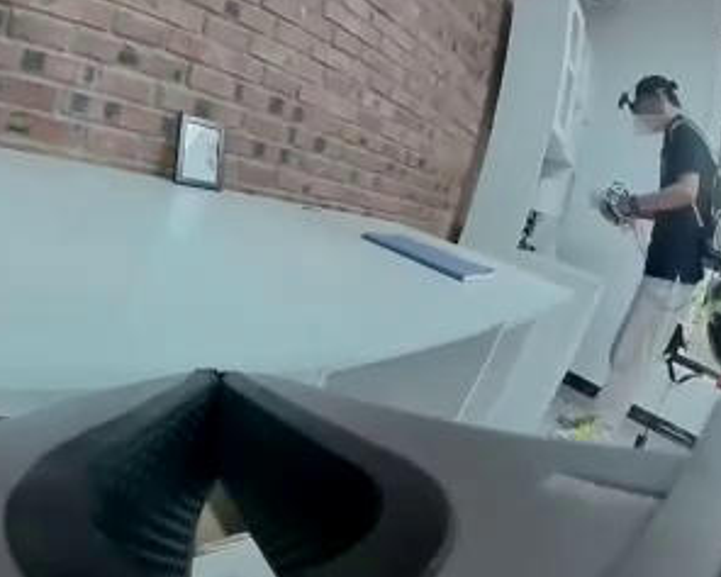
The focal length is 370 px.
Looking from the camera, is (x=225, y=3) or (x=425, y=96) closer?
(x=225, y=3)

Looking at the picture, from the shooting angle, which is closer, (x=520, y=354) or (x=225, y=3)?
(x=225, y=3)

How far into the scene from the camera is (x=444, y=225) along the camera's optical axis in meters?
1.644

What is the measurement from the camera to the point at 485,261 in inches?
37.84

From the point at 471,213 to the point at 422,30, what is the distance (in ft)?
2.565

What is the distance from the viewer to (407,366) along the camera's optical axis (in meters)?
0.851

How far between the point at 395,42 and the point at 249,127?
1.883 ft

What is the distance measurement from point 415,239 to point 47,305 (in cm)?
71.2

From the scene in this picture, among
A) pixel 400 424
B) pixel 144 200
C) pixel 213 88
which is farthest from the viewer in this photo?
pixel 213 88

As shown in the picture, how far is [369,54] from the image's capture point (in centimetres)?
91.5

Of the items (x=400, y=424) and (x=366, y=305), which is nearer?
(x=400, y=424)

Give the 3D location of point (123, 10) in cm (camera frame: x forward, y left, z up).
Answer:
(41.9, 37.7, 48.0)

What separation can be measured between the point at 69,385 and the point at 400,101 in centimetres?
118.7

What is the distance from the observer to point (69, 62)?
15.45 inches

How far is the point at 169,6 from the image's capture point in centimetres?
47.7

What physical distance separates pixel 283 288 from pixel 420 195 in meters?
1.170

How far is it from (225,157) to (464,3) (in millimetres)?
1139

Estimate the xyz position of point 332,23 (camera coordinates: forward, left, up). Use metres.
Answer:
(0.778, 0.024, 0.646)

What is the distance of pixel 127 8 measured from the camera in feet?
1.388

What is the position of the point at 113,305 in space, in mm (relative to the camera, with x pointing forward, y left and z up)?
(170, 130, -15)

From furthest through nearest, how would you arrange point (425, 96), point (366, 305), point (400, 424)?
point (425, 96) → point (366, 305) → point (400, 424)

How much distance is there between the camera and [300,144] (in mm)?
864

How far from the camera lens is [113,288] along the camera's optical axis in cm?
18.4
